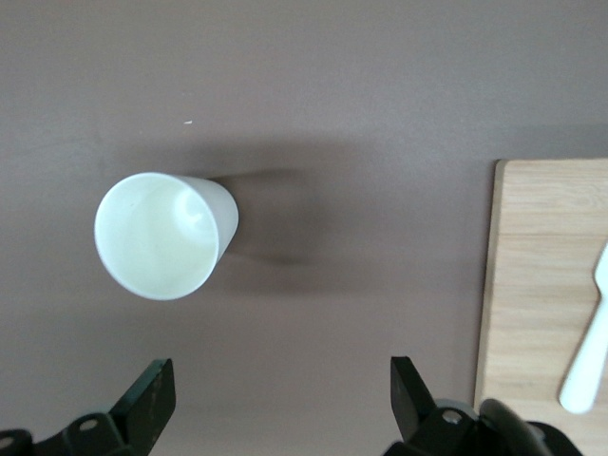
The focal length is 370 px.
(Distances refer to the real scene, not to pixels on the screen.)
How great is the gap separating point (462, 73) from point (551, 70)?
5.9 centimetres

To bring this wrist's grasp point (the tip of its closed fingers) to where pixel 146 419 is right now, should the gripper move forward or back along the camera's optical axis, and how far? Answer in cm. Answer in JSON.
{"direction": "back", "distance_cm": 4.0}

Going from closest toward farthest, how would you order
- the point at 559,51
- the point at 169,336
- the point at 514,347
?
the point at 559,51
the point at 514,347
the point at 169,336

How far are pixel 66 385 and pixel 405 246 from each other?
331mm

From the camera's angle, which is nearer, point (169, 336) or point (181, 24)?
point (181, 24)

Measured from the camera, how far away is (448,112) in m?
0.261

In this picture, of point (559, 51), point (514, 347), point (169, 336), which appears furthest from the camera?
point (169, 336)

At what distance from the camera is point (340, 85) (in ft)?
0.867

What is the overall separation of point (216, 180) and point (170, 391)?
175 mm

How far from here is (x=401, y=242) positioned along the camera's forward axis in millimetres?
283

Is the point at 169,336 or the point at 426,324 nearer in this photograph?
the point at 426,324

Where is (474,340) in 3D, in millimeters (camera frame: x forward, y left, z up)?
(293, -135, -89)

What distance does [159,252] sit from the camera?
263 millimetres

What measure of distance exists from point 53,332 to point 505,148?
40.6cm

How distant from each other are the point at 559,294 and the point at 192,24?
0.333m

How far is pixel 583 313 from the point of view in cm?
26.8

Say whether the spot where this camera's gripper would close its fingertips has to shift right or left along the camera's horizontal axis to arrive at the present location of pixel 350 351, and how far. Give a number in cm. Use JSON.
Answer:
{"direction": "right", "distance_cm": 4.7}

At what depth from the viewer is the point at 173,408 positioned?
0.148 m

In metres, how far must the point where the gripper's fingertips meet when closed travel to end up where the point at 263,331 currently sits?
0.149

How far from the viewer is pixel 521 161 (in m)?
0.251

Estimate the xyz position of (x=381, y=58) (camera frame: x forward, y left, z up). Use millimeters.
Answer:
(258, -53, 121)

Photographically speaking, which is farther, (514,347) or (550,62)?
(514,347)

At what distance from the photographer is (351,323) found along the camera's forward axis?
300 millimetres

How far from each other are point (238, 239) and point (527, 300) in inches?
8.81

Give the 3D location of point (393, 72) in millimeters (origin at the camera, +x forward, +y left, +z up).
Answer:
(259, -62, 111)

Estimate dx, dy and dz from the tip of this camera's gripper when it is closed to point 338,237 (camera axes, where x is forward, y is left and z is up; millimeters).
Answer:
(123, -36, 53)

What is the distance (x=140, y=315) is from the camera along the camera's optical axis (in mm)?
316
